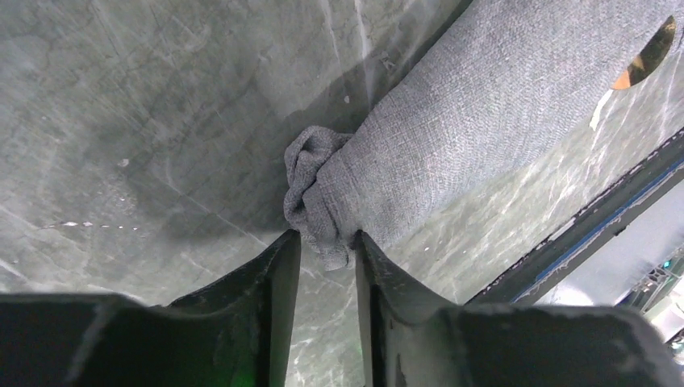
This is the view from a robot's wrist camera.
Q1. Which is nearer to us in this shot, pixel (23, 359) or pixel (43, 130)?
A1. pixel (23, 359)

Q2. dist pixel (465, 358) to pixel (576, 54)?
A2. 142 millimetres

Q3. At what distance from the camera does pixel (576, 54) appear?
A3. 129 millimetres

